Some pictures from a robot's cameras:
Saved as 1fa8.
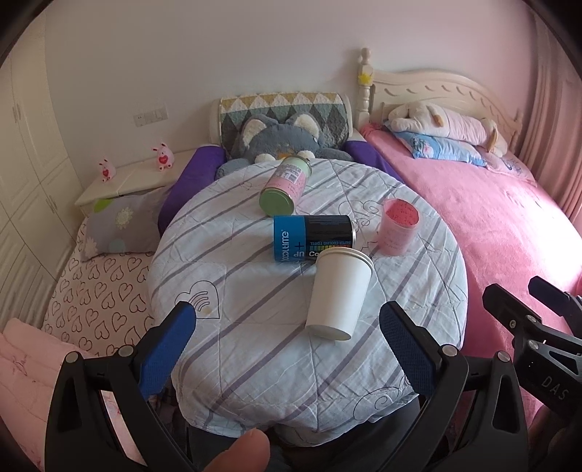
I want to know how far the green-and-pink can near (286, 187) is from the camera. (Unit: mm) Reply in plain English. I'd say 367 millimetres.
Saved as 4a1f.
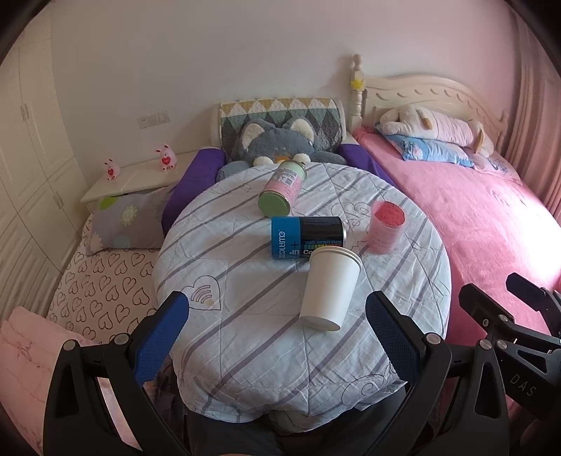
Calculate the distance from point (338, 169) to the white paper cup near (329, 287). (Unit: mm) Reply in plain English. Close to 399 millimetres.
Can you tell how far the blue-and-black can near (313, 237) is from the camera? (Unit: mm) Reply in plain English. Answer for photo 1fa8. 294 millimetres or so.
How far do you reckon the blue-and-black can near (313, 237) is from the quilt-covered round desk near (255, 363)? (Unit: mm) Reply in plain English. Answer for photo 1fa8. Around 175 millimetres, point to point.
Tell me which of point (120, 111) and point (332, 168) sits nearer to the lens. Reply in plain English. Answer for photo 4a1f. Should be point (332, 168).
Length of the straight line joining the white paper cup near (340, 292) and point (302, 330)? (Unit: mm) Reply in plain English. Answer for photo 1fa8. Straight line: 68 millimetres.
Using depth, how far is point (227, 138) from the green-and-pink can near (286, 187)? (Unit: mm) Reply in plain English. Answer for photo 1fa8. Straight line: 855 millimetres.
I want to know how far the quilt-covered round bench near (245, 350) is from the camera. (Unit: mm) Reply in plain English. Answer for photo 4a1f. It's 239 millimetres away.
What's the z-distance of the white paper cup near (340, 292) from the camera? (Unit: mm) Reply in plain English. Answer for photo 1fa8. It's 233 millimetres away.
